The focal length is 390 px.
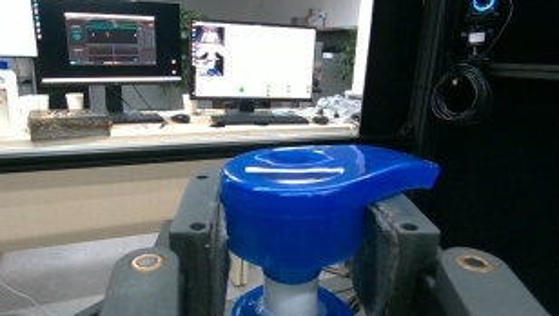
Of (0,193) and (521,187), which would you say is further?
(0,193)

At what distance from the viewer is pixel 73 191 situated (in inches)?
53.70

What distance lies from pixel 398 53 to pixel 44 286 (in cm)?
173.2

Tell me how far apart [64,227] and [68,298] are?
0.420 m

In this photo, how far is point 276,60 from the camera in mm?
1849

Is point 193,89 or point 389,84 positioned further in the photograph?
point 193,89

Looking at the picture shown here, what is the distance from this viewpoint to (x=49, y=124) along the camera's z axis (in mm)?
1280

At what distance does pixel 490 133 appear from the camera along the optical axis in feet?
3.983

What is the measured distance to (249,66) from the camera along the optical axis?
5.949ft

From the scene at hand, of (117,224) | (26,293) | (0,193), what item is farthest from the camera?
(26,293)

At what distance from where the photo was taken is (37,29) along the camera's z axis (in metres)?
1.496

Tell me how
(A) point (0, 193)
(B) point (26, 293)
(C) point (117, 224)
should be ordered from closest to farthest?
(A) point (0, 193) < (C) point (117, 224) < (B) point (26, 293)

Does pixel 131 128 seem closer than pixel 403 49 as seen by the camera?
No

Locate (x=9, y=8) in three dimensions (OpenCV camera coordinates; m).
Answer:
(-2.433, -1.356, 3.395)

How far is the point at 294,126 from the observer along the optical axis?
1.709 metres

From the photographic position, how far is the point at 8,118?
48.27 inches

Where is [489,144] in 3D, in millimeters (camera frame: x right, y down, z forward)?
(628, -40, 1224)

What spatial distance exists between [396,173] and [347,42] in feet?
18.265

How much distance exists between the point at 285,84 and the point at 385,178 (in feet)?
6.028

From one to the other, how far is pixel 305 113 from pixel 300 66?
233 millimetres

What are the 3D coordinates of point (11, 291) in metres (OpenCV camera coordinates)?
(-1.156, 0.576, 1.594)

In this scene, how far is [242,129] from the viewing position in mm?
1569

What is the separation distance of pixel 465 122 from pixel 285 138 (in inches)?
21.09
